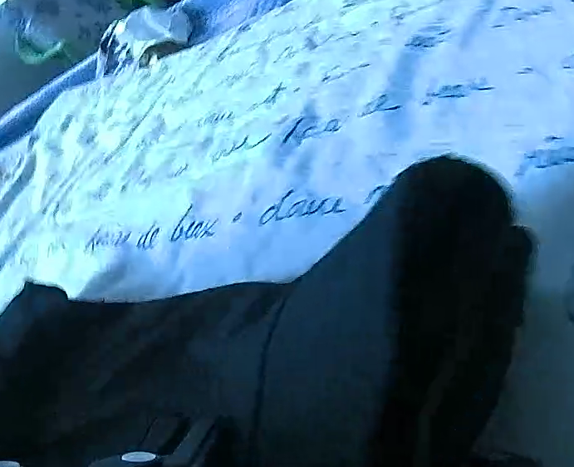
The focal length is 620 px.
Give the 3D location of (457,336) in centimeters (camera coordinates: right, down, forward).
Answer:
(3.0, 1.8, 10.4)

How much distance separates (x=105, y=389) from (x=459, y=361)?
130 millimetres

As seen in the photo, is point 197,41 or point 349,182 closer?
point 349,182

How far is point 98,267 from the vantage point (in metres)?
0.32

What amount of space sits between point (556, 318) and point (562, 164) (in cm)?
5.8

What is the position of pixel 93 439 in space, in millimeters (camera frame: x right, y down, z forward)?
(-61, 63, 179)

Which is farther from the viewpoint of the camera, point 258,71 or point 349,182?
point 258,71

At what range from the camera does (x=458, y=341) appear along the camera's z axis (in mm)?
103

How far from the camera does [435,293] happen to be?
4.14 inches

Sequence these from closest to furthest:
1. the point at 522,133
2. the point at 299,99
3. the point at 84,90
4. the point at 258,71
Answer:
the point at 522,133, the point at 299,99, the point at 258,71, the point at 84,90

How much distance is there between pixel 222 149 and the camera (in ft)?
1.11

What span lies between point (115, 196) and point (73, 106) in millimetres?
449

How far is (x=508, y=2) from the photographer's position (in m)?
0.28

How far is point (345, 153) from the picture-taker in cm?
25.2

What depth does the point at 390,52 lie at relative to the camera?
0.31 m

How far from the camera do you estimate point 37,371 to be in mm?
214

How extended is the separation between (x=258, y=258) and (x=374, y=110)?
88 millimetres
